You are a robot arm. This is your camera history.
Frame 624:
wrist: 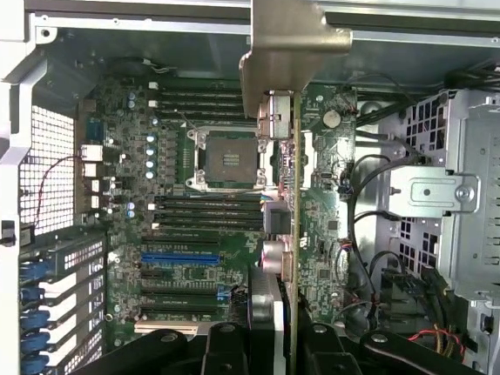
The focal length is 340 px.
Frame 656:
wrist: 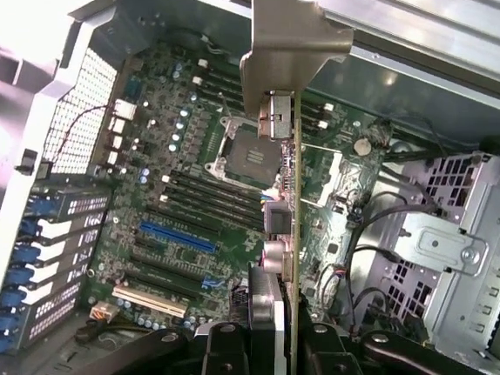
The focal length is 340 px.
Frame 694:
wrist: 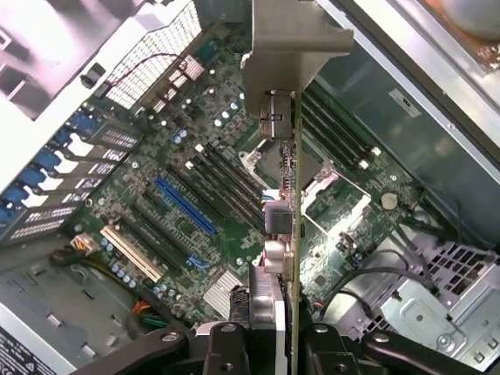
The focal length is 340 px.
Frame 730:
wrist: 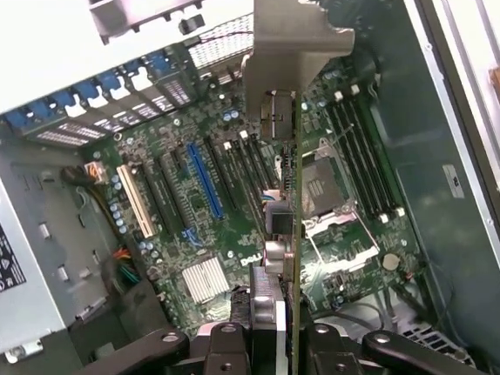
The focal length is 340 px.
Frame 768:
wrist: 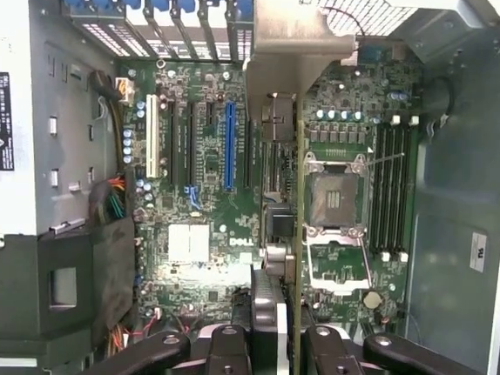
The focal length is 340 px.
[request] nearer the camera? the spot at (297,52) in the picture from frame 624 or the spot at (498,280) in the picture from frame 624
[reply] The spot at (297,52) in the picture from frame 624.
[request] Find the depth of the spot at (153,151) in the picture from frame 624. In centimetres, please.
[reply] About 38.6 cm.
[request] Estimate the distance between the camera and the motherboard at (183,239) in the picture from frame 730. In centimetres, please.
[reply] About 39.8 cm.
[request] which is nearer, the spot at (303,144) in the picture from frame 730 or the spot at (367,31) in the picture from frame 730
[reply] The spot at (367,31) in the picture from frame 730.
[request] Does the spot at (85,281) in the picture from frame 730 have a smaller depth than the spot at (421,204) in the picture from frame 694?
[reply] Yes.
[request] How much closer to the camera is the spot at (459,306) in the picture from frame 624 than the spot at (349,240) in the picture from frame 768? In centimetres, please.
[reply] 5.7 cm.
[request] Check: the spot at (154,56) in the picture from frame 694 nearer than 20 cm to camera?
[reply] No.
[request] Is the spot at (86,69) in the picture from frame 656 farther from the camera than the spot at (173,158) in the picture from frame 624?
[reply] No.
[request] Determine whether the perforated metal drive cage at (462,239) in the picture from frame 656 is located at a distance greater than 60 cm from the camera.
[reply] No.
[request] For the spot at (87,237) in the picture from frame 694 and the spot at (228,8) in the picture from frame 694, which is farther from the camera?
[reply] The spot at (87,237) in the picture from frame 694.
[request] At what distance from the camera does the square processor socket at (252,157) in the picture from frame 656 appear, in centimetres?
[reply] About 39.5 cm.
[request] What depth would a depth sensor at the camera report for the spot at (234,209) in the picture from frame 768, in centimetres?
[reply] About 37.7 cm.
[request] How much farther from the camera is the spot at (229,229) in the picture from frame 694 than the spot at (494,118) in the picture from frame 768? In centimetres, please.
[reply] 14.6 cm.
